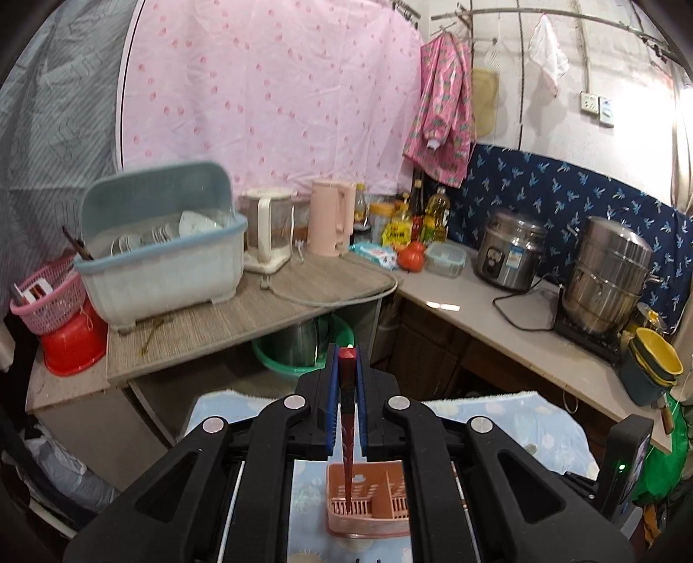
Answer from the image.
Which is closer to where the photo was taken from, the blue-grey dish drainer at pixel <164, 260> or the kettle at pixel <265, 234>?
The blue-grey dish drainer
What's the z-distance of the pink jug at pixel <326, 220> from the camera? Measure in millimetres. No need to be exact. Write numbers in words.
Eight hundred forty millimetres
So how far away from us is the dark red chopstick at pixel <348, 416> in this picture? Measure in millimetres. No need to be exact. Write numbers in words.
One hundred twelve millimetres
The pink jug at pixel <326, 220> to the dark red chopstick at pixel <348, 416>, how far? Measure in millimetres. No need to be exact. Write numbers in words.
Seven hundred seventy-five millimetres
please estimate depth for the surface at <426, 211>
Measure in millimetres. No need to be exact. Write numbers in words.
One thousand fifty-nine millimetres
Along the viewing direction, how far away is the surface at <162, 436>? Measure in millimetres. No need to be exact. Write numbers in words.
Five hundred three millimetres
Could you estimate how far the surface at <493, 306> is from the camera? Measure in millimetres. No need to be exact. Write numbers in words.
Seven hundred forty-seven millimetres
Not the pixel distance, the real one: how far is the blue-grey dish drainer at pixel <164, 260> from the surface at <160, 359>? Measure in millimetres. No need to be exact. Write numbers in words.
One hundred ninety millimetres
